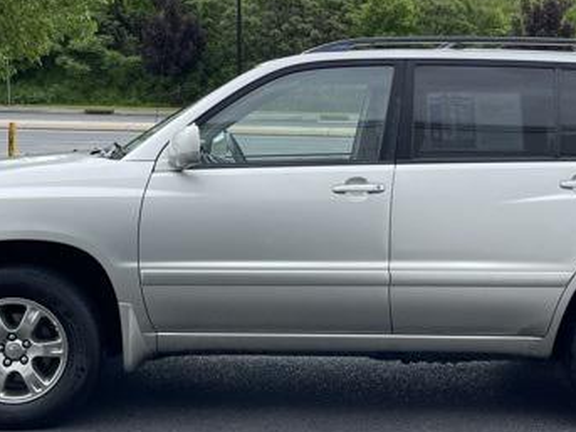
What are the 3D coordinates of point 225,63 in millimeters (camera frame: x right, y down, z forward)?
(-2912, -7194, 49697)

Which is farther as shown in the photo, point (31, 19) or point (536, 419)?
point (31, 19)

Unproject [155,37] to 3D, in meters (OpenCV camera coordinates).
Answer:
(-5.89, -7.93, 47.20)

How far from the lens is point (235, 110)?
504cm

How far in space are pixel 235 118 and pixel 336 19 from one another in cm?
4618

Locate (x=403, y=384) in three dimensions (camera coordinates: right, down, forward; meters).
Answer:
(0.66, 0.96, 5.94)

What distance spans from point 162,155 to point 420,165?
1.21 m

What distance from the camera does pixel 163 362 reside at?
20.9 feet

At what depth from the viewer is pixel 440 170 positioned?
488 cm

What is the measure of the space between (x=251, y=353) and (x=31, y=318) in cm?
105

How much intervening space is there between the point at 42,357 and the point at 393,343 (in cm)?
167

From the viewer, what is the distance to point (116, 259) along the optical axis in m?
4.92

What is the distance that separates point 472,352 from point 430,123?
1115mm

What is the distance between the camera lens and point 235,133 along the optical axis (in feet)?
16.6

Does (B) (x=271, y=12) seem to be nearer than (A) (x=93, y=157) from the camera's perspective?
No

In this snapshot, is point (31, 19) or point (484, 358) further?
point (31, 19)

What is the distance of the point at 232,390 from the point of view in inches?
226

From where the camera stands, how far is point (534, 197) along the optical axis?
4835mm

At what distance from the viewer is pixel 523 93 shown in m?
5.03

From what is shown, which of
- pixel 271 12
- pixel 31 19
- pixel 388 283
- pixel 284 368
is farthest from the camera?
pixel 271 12

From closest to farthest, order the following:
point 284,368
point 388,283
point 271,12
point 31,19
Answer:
point 388,283
point 284,368
point 31,19
point 271,12

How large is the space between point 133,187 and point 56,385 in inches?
39.6

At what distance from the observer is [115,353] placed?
5.26 meters
